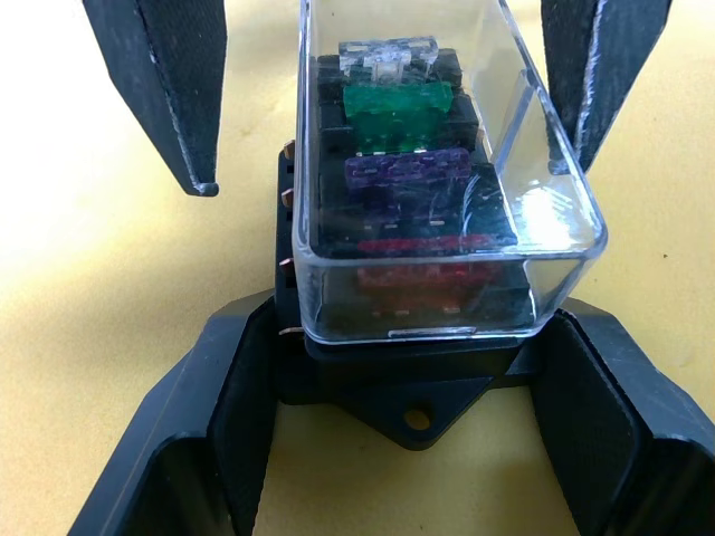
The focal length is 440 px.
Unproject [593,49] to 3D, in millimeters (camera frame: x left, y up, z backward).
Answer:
(-35, 33, -65)

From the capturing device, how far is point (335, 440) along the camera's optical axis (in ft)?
0.283

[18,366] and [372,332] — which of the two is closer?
[372,332]

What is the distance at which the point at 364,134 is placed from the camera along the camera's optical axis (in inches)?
3.31

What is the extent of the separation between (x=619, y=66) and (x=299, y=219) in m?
0.054

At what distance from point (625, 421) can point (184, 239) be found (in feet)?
0.332

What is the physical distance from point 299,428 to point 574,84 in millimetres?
78

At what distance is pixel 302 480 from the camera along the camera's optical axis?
0.083 m

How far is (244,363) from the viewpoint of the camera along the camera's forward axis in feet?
0.217

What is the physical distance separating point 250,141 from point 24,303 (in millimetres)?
72

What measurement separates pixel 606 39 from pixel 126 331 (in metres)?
0.109

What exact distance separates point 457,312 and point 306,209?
27 millimetres

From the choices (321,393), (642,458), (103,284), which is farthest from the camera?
(103,284)

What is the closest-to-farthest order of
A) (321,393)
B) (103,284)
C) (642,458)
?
(642,458) < (321,393) < (103,284)

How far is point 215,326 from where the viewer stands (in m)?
0.071

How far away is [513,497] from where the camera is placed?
8.0cm

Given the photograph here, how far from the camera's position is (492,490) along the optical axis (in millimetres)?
81

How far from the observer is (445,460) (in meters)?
0.084

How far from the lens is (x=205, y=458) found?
0.057m

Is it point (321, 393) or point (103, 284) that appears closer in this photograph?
point (321, 393)

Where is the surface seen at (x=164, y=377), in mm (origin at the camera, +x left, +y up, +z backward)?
(29, -16, -64)

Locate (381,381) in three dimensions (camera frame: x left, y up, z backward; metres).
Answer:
(-0.004, -0.020, -0.076)

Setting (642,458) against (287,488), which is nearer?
(642,458)
